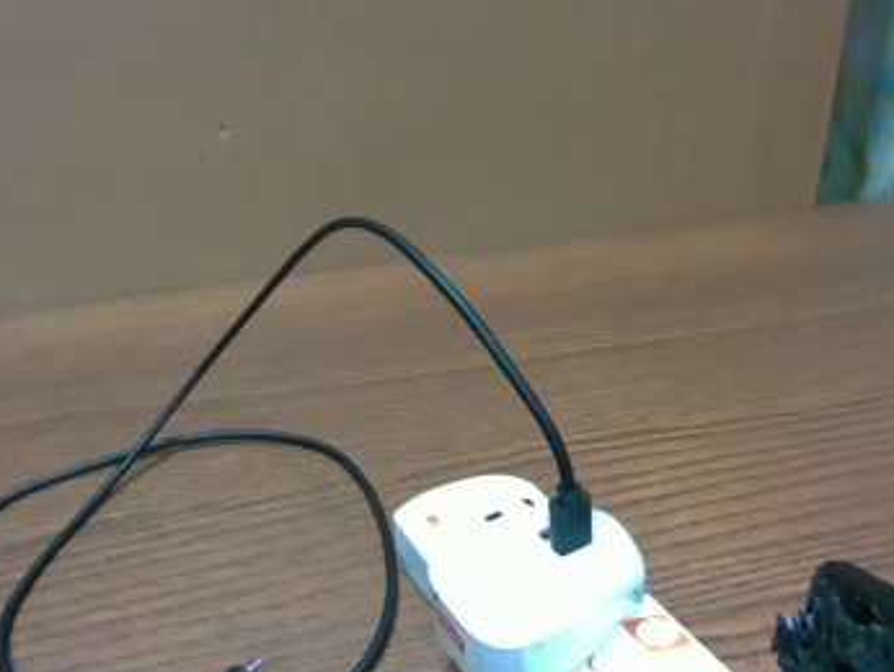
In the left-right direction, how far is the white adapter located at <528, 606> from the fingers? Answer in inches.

1.5 inches right or so.

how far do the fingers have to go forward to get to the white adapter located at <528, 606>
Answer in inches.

Looks like 4.8 inches.

